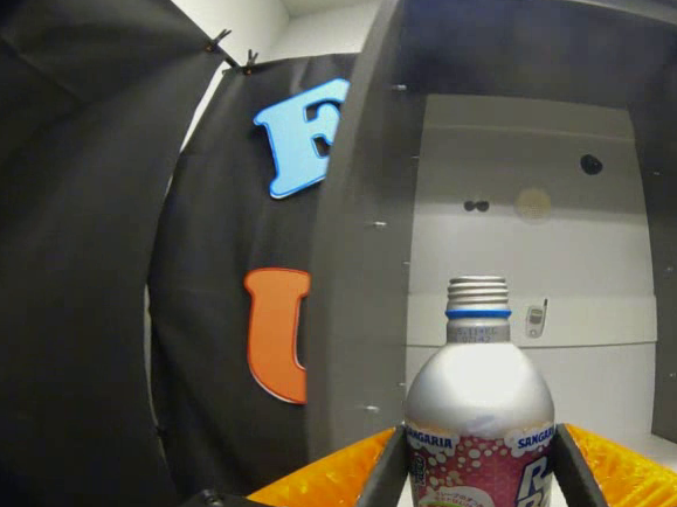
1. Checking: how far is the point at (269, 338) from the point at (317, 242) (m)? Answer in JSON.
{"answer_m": 0.540}
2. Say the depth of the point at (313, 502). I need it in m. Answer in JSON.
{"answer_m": 0.089}
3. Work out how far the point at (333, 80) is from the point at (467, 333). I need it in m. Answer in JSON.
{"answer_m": 0.947}
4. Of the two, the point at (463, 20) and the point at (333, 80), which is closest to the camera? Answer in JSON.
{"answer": "point at (463, 20)"}
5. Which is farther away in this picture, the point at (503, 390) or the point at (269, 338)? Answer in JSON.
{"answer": "point at (269, 338)"}
